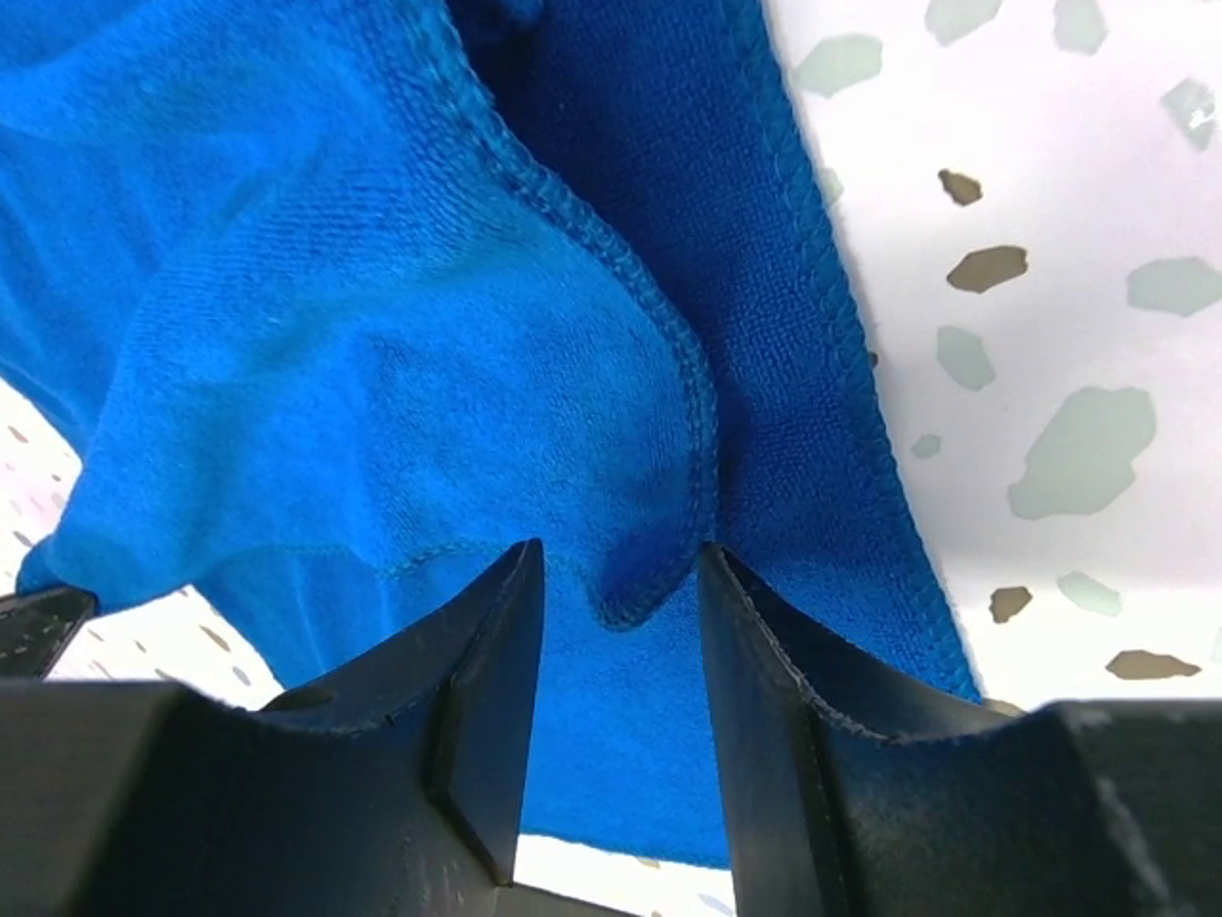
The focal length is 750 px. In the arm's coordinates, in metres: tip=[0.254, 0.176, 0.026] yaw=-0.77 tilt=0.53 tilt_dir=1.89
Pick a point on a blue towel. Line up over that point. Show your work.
Blue towel: at (340, 352)
Where the gripper would land: (644, 527)
Offset right in the image ≈ -0.069 m
Offset up in the image ≈ 0.028 m
Image right, in the arm's axes = (cos(yaw), sin(yaw)) = (cos(-0.77), sin(-0.77)) = (0.718, -0.696)
Image up, in the arm's axes = (-sin(yaw), cos(yaw)) = (0.696, 0.718)
Move = offset right · image right + offset up · image up = -0.069 · (0.718, -0.696) + 0.028 · (0.696, 0.718) = (-0.030, 0.068) m
New position = tip + move = (0.254, 0.176) + (-0.030, 0.068) = (0.224, 0.244) m
Distance to move = √((-0.030)² + 0.068²) = 0.074 m
Lined up before moving (within 0.02 m)? 0.074 ≥ 0.02, so no
